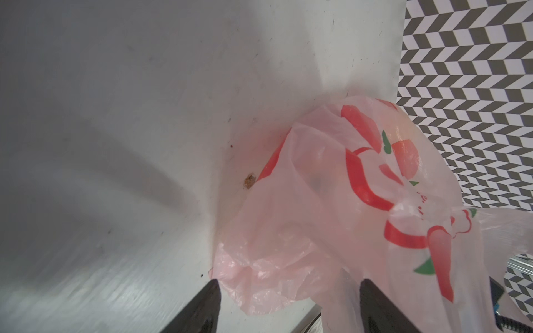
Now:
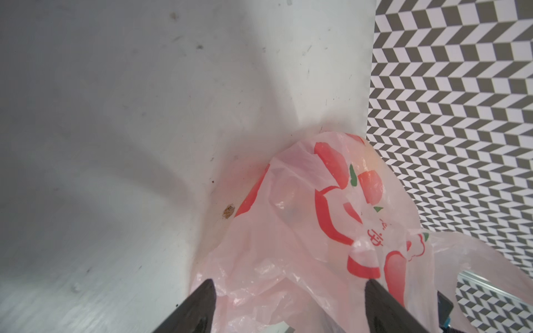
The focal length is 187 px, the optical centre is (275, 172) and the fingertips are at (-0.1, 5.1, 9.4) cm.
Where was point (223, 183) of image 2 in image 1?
[242, 149]
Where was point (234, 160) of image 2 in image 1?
[252, 123]
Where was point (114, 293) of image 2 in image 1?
[138, 257]
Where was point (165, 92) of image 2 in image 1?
[174, 35]
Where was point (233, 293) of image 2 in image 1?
[257, 264]
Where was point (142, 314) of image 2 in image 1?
[168, 281]
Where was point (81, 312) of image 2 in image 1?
[107, 274]
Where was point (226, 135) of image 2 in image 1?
[244, 94]
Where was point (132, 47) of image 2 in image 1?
out of view
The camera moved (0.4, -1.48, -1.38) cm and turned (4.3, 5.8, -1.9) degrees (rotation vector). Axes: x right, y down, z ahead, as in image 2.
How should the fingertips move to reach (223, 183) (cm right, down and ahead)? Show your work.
Match in image 1: (242, 149)
Lens distortion: small, but non-square pixels can throw off triangulation
Depth ≈ 14.6 cm
Right of the camera = (x - centre x) * depth / focal length = (223 - 275) * 14.6 / 187 = -4.1 cm
Down from the camera = (y - centre y) * depth / focal length = (183 - 172) * 14.6 / 187 = 0.9 cm
Offset = (right, down, depth) - fingertips = (-4.1, 0.9, 14.6) - (-0.1, 5.1, 9.4) = (-4.0, -4.2, 5.2) cm
Between the fingers? no
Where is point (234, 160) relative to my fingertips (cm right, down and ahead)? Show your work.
Match in image 1: (252, 123)
Lens distortion: small, but non-square pixels can throw off triangulation
Depth ≈ 15.0 cm
Right of the camera = (x - centre x) * depth / focal length = (234 - 275) * 15.0 / 187 = -3.3 cm
Down from the camera = (y - centre y) * depth / focal length = (160 - 172) * 15.0 / 187 = -1.0 cm
Offset = (right, down, depth) - fingertips = (-3.3, -1.0, 15.0) - (-0.1, 5.1, 9.4) = (-3.2, -6.1, 5.6) cm
Between the fingers? no
